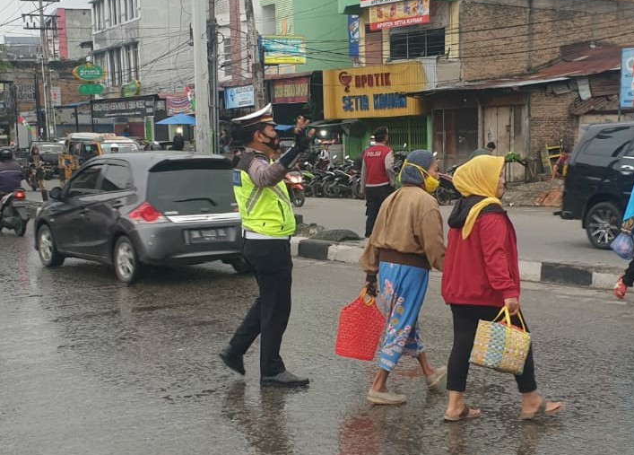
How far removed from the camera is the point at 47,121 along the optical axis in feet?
168

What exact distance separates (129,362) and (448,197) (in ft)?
56.3

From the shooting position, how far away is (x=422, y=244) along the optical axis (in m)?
5.09

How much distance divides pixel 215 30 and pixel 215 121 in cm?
391

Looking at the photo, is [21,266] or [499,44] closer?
[21,266]

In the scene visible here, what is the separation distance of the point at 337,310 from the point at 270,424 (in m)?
3.55

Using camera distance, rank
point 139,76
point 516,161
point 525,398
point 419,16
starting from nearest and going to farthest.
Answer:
point 525,398 → point 516,161 → point 419,16 → point 139,76

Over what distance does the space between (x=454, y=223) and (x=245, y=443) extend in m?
1.69

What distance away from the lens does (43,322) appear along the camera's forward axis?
8.06 metres

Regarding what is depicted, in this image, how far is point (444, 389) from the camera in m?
5.55

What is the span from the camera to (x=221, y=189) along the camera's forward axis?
34.0 ft

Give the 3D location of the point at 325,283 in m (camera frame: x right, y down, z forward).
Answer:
(0.10, 0.67, 10.19)

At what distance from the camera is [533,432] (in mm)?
4669

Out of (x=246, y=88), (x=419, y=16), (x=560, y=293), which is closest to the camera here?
(x=560, y=293)

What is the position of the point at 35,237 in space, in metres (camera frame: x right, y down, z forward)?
(-4.04, 0.14, 12.07)

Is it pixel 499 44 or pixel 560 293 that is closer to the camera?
pixel 560 293

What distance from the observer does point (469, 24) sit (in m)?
30.0

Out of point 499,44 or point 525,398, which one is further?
point 499,44

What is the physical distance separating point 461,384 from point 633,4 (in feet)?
114

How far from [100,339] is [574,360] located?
12.8 feet

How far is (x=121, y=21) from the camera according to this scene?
5484 centimetres

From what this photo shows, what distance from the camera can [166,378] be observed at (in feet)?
19.6

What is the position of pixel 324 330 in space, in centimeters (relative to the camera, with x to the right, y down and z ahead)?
(6, 91, 744)
